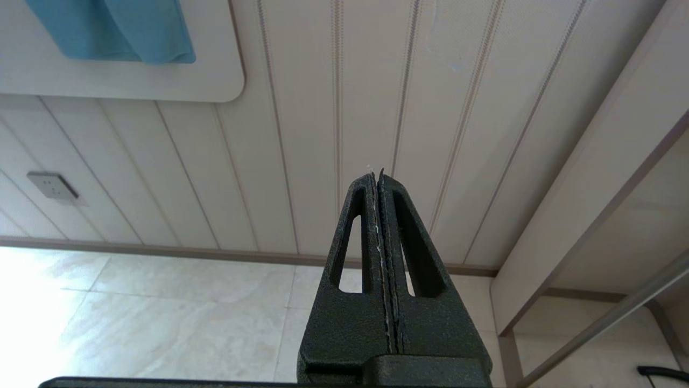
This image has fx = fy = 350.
Input: distance from the spot at (254, 200) to the spot at (175, 238)? [cm] Tell me briefly.
Output: Around 33.0 cm.
Input: Estimate depth: the spot at (422, 203). [cm] Tell me briefly.
Output: Depth: 89.2 cm.
Input: Distance of the spot at (254, 200) from the lens? [cm] Tell me briefly.
Output: I'd estimate 92.6 cm.
Input: how far is the spot at (154, 122) from the spot at (367, 88) in real life
[cm] Tell me briefly.
Output: Roughly 46.4 cm.
Input: Need depth of the spot at (175, 238) from the camera. [cm] Tell me briefly.
Output: It's about 106.2 cm away.
Input: how far away is the spot at (215, 235) from the camera in this shot
[cm] Tell me briefly.
Output: Roughly 104.1 cm from the viewpoint.
